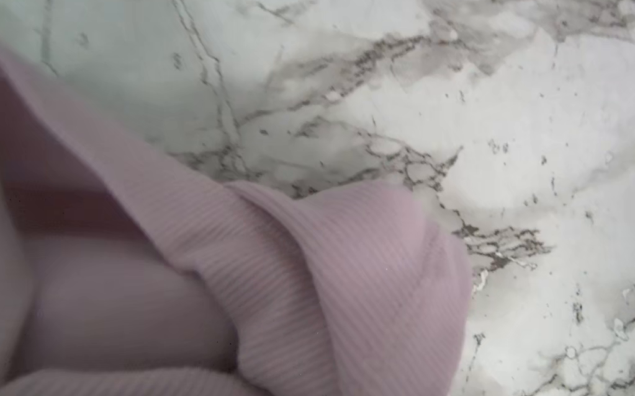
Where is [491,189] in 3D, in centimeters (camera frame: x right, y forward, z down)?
(7.8, 17.6, -0.3)

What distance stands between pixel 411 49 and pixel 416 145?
0.143ft

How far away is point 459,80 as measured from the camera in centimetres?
18.6

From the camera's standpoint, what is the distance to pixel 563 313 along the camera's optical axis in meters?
0.17

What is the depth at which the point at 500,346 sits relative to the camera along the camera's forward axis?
6.36 inches

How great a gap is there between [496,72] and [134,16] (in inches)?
6.24

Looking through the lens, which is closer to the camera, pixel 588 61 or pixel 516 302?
pixel 516 302

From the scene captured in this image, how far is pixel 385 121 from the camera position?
0.18 metres

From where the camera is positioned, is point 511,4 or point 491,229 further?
point 511,4

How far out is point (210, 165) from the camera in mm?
171

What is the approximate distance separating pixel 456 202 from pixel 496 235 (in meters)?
0.02

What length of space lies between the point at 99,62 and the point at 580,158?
21.0 centimetres

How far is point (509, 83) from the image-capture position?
18.7 cm

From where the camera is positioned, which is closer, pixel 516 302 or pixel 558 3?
pixel 516 302

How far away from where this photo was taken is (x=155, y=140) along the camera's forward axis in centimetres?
17.2

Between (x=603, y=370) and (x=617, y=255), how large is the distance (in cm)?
4.9

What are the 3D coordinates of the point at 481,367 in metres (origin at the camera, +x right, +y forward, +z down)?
(0.067, 0.159, 0.064)

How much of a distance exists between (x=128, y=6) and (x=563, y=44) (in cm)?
19.9

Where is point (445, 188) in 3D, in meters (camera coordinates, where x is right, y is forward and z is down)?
(0.057, 0.174, -0.004)

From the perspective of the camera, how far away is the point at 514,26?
0.636 feet

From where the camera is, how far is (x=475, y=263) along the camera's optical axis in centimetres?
16.8
